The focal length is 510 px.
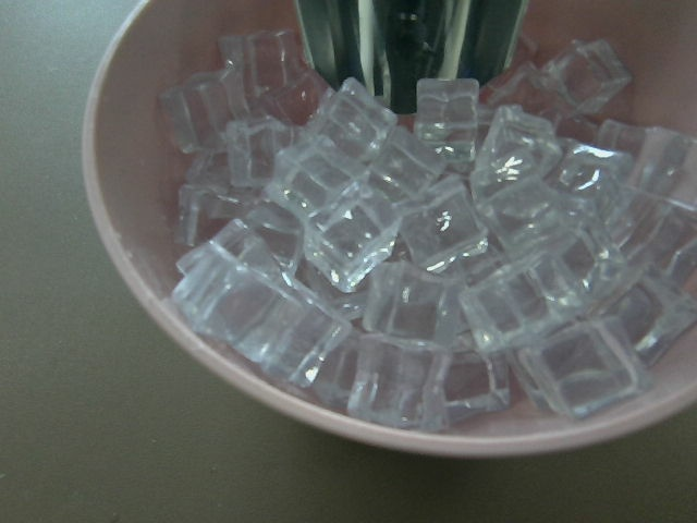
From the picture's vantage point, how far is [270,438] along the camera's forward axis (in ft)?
0.635

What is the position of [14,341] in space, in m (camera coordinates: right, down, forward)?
(-0.140, 0.032, 0.211)

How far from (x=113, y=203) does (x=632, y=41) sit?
196mm

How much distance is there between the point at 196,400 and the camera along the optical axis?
0.200 metres

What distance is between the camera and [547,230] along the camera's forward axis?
0.153 m

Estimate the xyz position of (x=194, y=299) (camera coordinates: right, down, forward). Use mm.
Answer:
(-38, 9, 125)

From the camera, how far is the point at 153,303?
0.103 metres

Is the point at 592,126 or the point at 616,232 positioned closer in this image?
the point at 616,232

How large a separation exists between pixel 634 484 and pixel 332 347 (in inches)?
5.16

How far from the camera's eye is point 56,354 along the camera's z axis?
20.9 cm

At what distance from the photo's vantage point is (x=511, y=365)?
14.7 cm

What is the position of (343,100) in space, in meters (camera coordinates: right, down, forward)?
(-0.002, -0.054, 0.166)

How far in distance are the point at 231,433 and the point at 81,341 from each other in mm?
76

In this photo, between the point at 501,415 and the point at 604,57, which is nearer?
the point at 501,415

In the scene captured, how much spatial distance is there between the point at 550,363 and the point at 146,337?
0.521 feet

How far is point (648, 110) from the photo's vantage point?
0.645ft

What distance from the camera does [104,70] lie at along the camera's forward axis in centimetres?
14.0

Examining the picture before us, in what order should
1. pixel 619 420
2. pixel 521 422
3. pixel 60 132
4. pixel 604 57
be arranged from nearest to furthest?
pixel 619 420 < pixel 521 422 < pixel 604 57 < pixel 60 132

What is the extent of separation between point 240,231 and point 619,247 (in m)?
0.112

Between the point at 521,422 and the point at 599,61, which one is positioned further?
the point at 599,61

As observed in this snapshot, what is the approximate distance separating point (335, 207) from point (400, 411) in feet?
0.205

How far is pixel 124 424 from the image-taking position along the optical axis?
0.643 feet

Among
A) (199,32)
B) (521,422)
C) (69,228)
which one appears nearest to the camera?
(521,422)
